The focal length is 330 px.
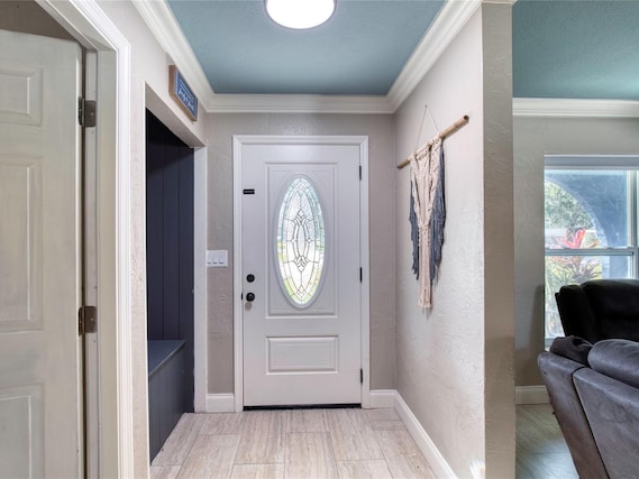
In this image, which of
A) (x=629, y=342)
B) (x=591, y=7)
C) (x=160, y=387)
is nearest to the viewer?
(x=629, y=342)

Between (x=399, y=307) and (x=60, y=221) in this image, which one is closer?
(x=60, y=221)

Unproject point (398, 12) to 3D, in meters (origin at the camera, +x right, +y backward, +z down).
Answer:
(0.38, -1.59, -1.09)

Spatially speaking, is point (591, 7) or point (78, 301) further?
point (591, 7)

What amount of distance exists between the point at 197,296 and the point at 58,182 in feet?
4.84

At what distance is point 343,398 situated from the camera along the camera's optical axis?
2.57 metres

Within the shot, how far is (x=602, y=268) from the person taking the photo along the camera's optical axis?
2898 mm

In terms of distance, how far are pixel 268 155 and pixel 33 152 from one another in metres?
1.59

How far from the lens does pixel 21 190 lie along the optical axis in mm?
1075

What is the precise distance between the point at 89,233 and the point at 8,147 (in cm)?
37

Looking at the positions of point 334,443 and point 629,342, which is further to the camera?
point 334,443

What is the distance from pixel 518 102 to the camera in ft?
8.92

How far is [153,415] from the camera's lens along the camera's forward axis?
73.9 inches

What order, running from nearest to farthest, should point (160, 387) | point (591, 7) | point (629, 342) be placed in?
point (629, 342)
point (591, 7)
point (160, 387)

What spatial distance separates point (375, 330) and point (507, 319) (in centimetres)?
131

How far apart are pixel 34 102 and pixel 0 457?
47.4 inches

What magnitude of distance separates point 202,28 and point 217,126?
34.9 inches

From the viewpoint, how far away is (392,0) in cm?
151

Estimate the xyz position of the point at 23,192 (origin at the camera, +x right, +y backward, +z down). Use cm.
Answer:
(-101, -108, -16)

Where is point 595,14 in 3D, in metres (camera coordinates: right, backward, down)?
(1.37, -1.68, -1.12)

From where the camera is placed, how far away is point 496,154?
4.56 feet

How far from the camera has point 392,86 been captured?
2.35m

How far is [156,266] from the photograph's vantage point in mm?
2432
